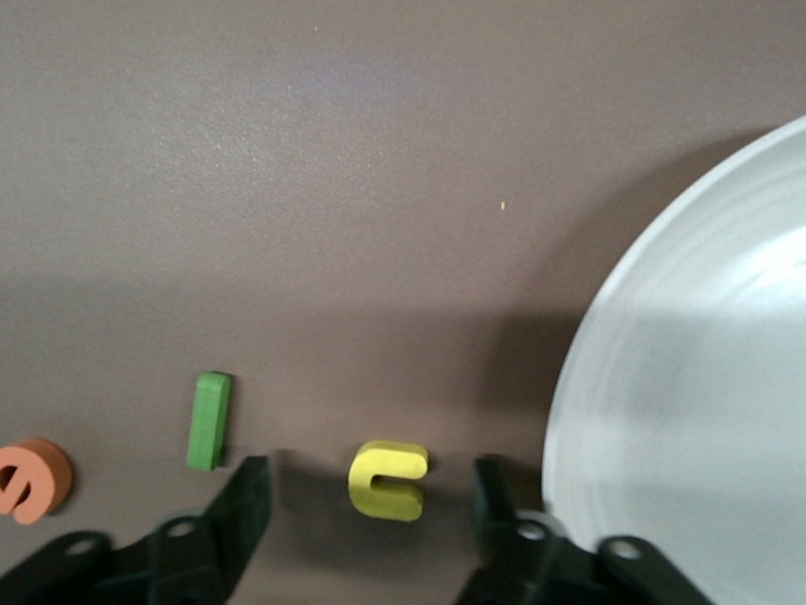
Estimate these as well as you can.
The plate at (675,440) is on the left or the right of the end effector?
A) right
B) left
Answer:
A
What depth would a depth sensor at the camera report for the plate?
A) 293 mm
B) 146 mm
Answer:
B
For the tool to point directly at the plate, does it move up or down in the camera picture?
A) down
B) up
Answer:
B
